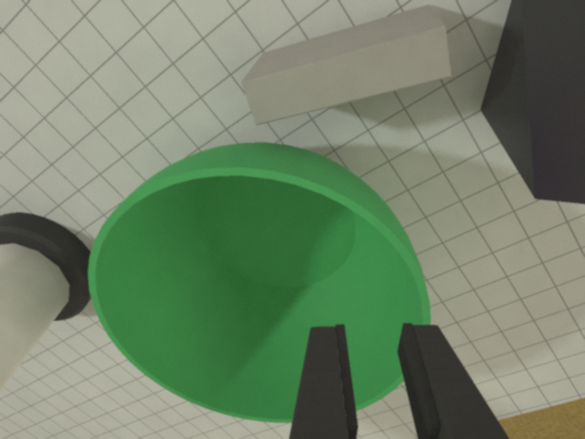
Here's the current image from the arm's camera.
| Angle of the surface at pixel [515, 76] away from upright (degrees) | 0 |
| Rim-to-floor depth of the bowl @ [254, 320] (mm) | 81 |
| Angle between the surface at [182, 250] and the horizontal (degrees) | 57 |
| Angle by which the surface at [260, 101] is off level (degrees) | 0 |
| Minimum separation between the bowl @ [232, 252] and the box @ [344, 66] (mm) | 9 |
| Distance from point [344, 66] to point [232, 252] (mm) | 163 |
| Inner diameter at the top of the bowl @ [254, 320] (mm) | 164 |
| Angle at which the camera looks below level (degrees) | 56 |
